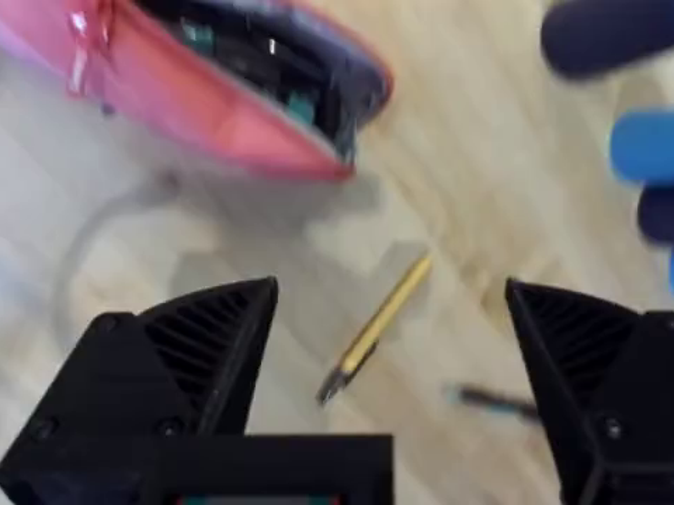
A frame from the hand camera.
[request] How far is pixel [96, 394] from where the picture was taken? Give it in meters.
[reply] Roughly 0.126 meters
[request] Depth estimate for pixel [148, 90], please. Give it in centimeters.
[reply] Roughly 28.7 centimeters
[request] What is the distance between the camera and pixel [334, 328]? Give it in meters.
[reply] Roughly 0.404 meters
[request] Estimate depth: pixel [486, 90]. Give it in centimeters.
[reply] Roughly 40.8 centimeters
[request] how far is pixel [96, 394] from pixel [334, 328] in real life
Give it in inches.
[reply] Roughly 11.2 inches
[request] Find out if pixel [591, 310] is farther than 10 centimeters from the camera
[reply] Yes
